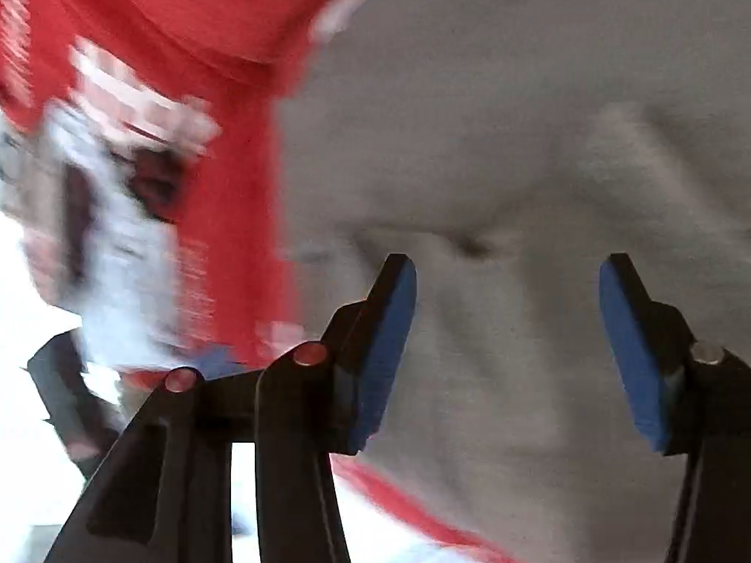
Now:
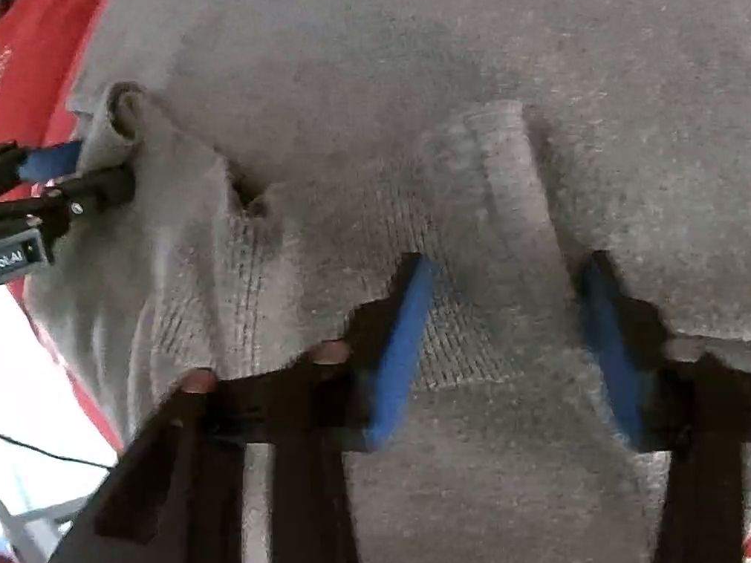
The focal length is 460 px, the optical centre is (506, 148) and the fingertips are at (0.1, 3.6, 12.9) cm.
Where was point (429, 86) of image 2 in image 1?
[564, 118]
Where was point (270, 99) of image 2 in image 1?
[458, 180]
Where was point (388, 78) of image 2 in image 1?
[533, 126]
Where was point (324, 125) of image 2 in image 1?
[507, 179]
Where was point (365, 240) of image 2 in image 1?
[568, 246]
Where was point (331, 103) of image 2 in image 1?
[505, 161]
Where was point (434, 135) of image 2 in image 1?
[586, 151]
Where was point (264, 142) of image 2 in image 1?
[470, 212]
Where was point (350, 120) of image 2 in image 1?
[523, 167]
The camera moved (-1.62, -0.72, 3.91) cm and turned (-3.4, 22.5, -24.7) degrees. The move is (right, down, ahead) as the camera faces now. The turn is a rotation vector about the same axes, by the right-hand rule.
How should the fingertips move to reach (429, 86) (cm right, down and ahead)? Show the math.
In image 1: (564, 118)
Lens distortion: too large to triangulate
Depth ≈ 14.4 cm
Right of the camera = (x - centre x) · depth / focal length = (429 - 506) · 14.4 / 460 = -2.4 cm
Down from the camera = (y - centre y) · depth / focal length = (86 - 148) · 14.4 / 460 = -1.9 cm
Offset = (right, down, depth) - fingertips = (-2.4, -1.9, 14.4) - (0.1, 3.6, 12.9) = (-2.5, -5.5, 1.5) cm
Between the fingers? no
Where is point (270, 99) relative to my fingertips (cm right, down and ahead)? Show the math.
In image 1: (458, 180)
Lens distortion: too large to triangulate
Depth ≈ 15.9 cm
Right of the camera ≈ -9.0 cm
Down from the camera ≈ -1.9 cm
Offset = (right, down, depth) - fingertips = (-9.0, -1.9, 15.9) - (0.1, 3.6, 12.9) = (-9.1, -5.5, 3.0) cm
Between the fingers? no
